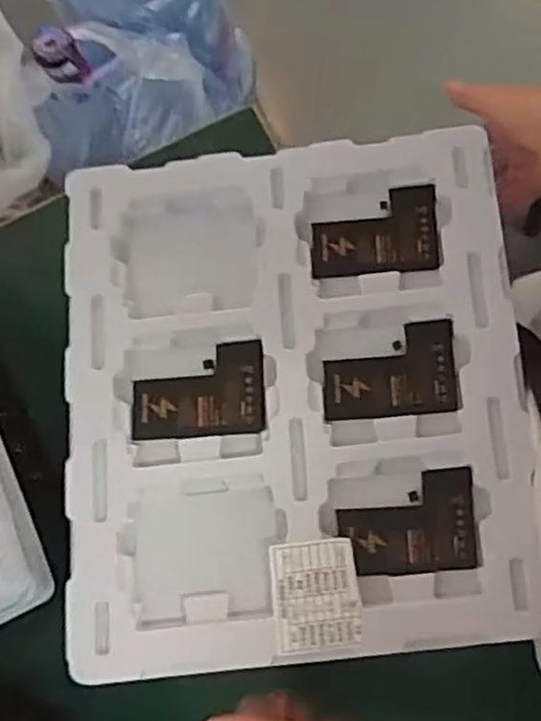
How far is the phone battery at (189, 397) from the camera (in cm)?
44.2
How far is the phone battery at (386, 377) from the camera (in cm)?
44.0
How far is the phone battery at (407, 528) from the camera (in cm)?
42.1
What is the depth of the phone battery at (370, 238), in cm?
46.3
